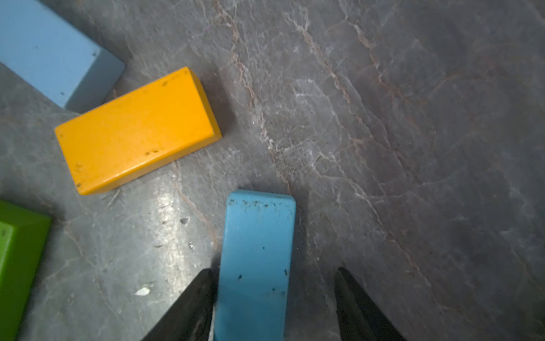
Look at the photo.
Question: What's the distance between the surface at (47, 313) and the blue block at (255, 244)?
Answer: The surface at (47, 313) and the blue block at (255, 244) are 10.8 cm apart.

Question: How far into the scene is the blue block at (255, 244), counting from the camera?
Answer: Relative to the camera, the blue block at (255, 244) sits at a depth of 8.7 cm.

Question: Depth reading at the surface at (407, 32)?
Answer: The surface at (407, 32) lies at roughly 10.1 cm from the camera.

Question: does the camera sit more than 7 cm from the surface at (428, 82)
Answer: yes

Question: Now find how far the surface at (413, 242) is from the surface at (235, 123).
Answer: Measured in 3D, the distance from the surface at (235, 123) to the surface at (413, 242) is 10.2 cm.

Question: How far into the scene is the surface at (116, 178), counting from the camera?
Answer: The camera sees the surface at (116, 178) at a depth of 8.7 cm.

